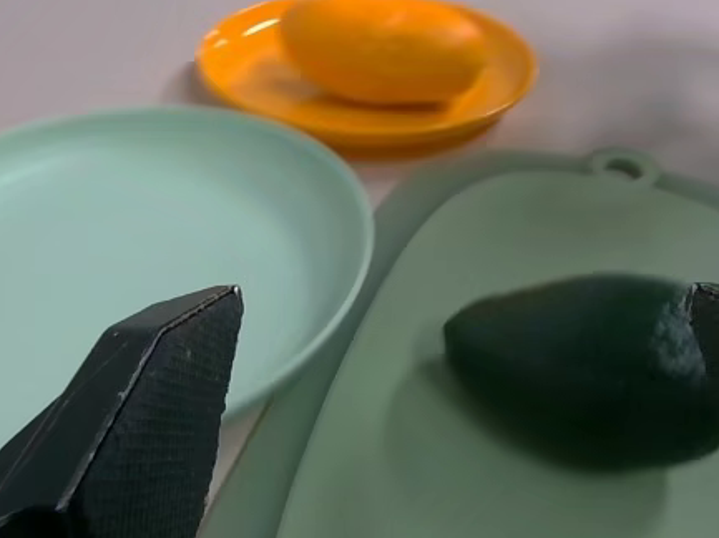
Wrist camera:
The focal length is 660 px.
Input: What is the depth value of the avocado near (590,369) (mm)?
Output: 173 mm
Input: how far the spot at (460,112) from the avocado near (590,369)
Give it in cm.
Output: 20.5 cm
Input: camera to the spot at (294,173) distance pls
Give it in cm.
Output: 29.2 cm
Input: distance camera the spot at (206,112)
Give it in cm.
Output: 31.5 cm
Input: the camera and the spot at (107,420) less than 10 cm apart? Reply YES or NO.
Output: YES
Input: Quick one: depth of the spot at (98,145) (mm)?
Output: 312 mm
